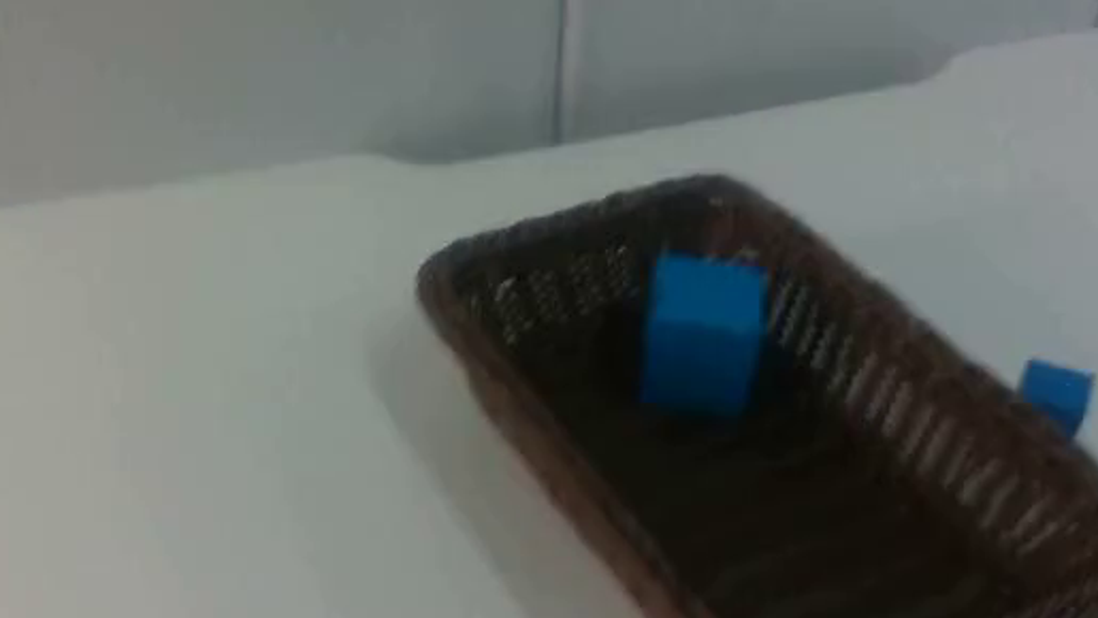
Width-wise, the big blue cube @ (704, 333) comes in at five centimetres.
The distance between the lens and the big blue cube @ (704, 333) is fifty-seven centimetres.
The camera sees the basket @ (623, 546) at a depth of forty-nine centimetres.
